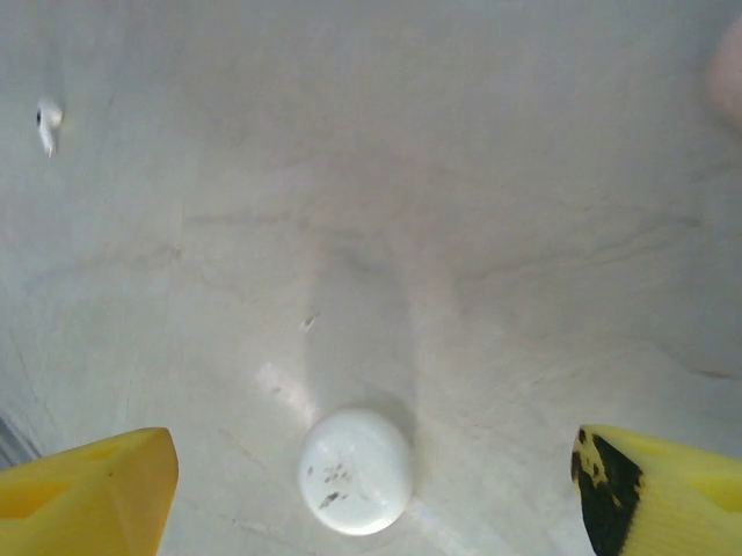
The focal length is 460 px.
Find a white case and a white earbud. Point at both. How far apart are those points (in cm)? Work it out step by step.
White case: pixel (354, 470), depth ≈ 17.8 cm
White earbud: pixel (48, 124), depth ≈ 29.5 cm
Difference across the image ≈ 26.9 cm
Depth difference = 29.5 − 17.8 = 11.7 cm
Total distance = √(difference across the image² + depth difference²) = √(26.9² + 11.7²) = 29.3 cm
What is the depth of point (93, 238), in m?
0.27
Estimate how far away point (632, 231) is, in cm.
17.1
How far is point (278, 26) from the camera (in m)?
0.24
